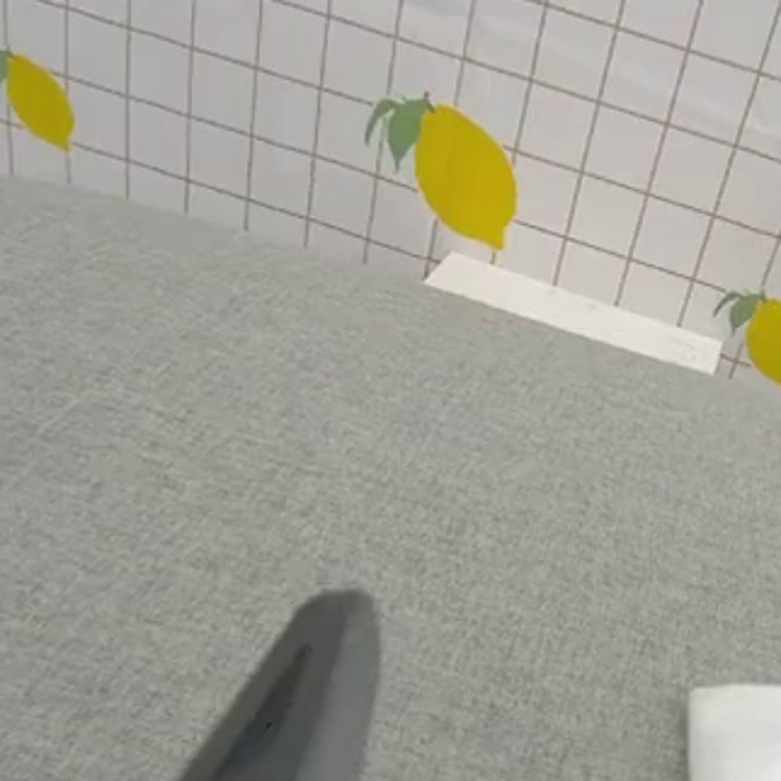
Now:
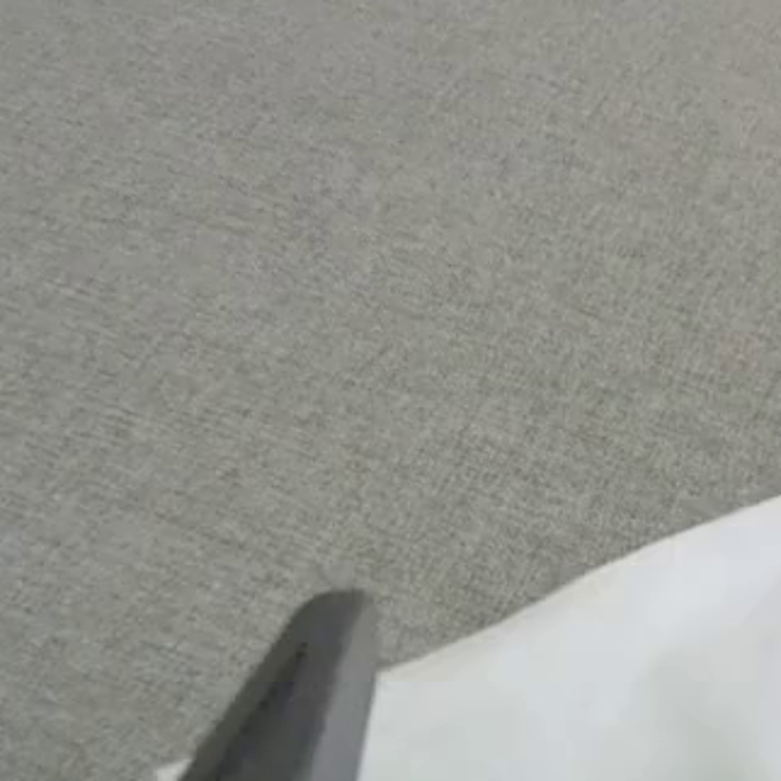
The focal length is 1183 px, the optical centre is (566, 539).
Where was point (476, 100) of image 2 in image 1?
[83, 439]
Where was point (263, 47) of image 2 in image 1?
out of view
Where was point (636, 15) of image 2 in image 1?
[259, 359]
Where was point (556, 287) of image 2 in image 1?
[129, 612]
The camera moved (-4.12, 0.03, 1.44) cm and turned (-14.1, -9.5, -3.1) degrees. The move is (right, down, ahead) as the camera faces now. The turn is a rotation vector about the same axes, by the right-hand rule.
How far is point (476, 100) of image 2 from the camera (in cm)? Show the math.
Match in image 1: (83, 439)
Lens distortion: small
With the camera's turn undone = (83, 439) rotated by (14.1, 9.5, 3.1) degrees = (294, 125)
Disparity in x = 294 - 476 = -182 px
Pixels from centre = 294 - 566 = -272 px
Depth = (focal length * move right - pixels from centre * move ahead) / disparity = (1183 * (-4.12) - (-272) * 1.44) / (-182) = (-4873.96 - (-391.68)) / (-182) = -4482.28 / (-182) = 24.6 cm
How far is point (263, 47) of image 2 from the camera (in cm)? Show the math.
Match in image 1: out of view, so can't triangulate
Depth by eye ~ 24.8 cm
